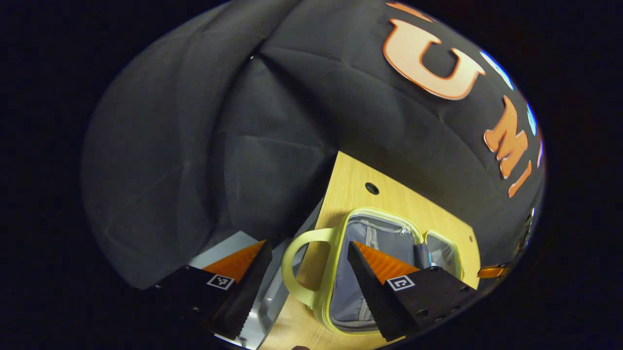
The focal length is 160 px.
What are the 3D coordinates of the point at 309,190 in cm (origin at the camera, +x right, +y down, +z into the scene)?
(-0.4, 6.2, 70.9)

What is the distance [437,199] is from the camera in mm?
551

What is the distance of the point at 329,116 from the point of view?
47.7cm

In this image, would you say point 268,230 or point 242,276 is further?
point 268,230

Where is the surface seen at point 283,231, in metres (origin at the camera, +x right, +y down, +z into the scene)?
(-0.161, 0.357, 0.869)

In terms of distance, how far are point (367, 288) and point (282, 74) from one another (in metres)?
0.56

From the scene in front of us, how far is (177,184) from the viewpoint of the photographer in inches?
13.30

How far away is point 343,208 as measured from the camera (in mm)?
355

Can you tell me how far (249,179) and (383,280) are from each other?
23.66 inches

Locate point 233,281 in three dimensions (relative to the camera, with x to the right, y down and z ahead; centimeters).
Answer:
(-4.4, 6.7, 6.3)

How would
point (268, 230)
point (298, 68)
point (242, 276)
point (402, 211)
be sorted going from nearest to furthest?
point (242, 276) < point (298, 68) < point (402, 211) < point (268, 230)

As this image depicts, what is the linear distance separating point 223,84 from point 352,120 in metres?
0.42

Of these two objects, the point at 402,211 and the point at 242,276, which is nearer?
the point at 242,276

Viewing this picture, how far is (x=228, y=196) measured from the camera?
614 mm

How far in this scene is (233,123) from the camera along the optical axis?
439 millimetres

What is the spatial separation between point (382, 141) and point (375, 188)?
18.3cm

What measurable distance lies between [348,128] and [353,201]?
279 millimetres

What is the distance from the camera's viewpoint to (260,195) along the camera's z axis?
65.5cm

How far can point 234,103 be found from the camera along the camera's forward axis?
1.306ft

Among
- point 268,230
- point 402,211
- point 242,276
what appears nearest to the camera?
point 242,276

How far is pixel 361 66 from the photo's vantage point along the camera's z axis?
31.3 centimetres

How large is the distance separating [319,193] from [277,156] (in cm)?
29.2

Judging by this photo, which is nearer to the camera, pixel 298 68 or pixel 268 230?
pixel 298 68
